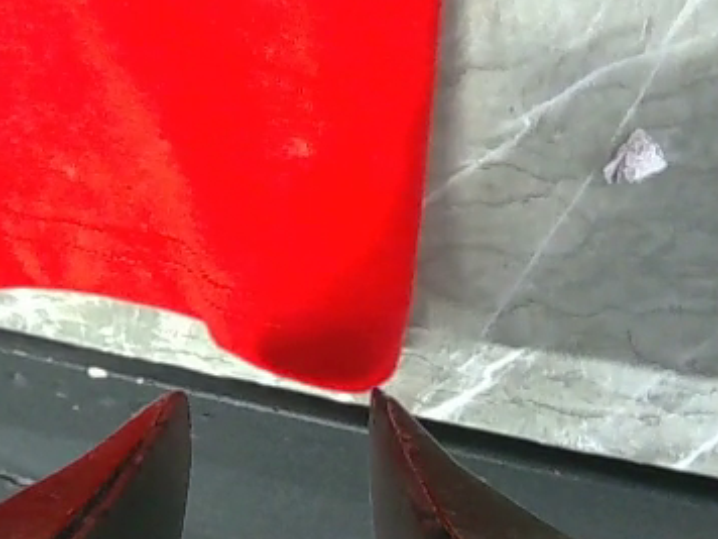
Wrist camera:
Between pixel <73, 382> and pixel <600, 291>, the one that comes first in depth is pixel <600, 291>.
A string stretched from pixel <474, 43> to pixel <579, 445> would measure 0.092 m.
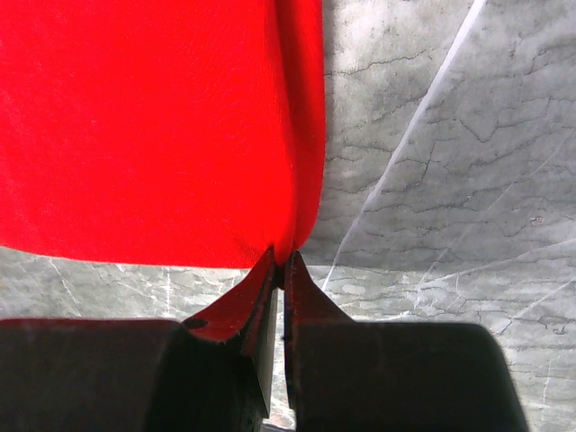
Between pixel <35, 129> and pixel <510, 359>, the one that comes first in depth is pixel <35, 129>.
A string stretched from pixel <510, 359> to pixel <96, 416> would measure 0.179 m.
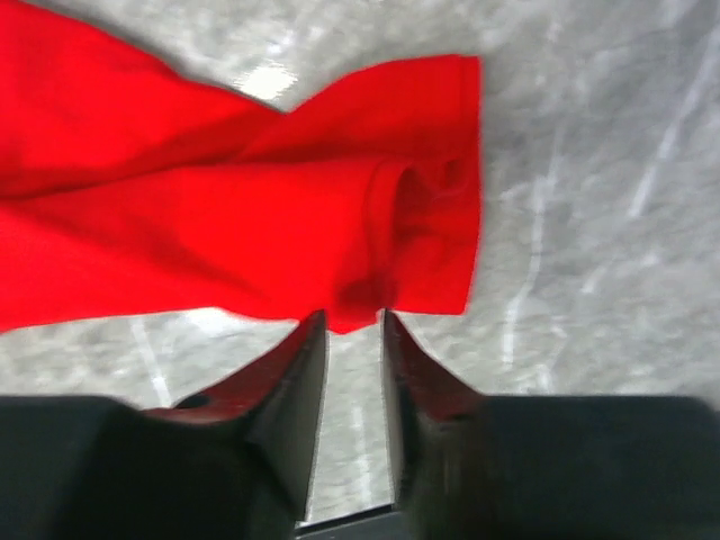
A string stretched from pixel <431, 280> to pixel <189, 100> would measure 0.141 m.
